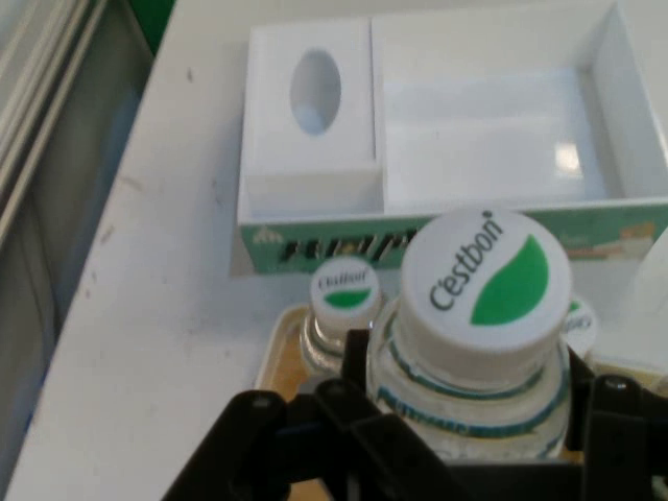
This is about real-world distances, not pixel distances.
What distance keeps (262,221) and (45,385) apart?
212 mm

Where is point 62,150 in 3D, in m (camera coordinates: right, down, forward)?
(-0.355, -0.129, 0.830)

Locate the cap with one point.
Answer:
(488,280)

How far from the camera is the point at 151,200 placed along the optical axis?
55.5cm

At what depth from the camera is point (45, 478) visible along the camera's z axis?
44.5cm

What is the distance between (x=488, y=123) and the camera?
1.825ft

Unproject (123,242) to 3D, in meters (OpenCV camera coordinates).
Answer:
(-0.178, -0.006, 0.536)

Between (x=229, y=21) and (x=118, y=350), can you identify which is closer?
(x=118, y=350)

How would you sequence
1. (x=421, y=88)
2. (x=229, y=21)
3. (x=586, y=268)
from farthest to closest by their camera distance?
(x=229, y=21) > (x=421, y=88) > (x=586, y=268)

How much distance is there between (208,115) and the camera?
23.50 inches

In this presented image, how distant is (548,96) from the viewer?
0.56 metres

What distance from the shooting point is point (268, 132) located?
47.7 centimetres

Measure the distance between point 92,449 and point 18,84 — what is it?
0.42 metres

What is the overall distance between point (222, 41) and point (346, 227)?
0.30 metres

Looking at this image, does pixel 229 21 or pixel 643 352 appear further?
pixel 229 21

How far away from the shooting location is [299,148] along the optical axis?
0.47 metres

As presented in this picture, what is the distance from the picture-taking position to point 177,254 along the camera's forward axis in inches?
20.68

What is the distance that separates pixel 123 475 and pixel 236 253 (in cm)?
18.5
